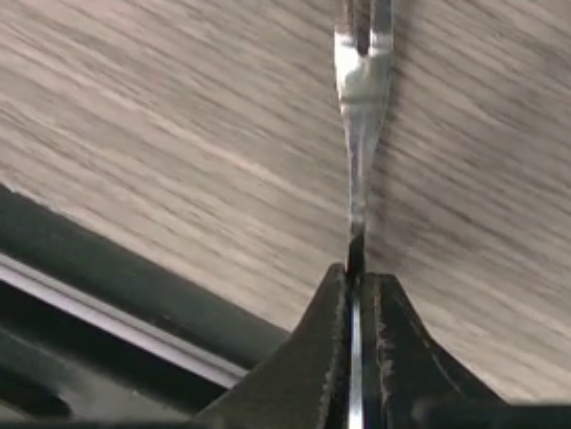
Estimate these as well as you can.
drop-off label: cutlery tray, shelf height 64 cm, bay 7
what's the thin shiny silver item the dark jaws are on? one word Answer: fork
Distance from camera to the thin silver fork at pixel (360, 84): does it exceed 8.4 cm? Answer: Yes
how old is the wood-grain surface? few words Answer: can't tell from the photo
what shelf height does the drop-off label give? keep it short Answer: 64 cm
What distance separates the spot at (431, 260) from the camera? Roughly is fine. Answer: 15 cm
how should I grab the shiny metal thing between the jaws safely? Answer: by the handle, prongs pointing away
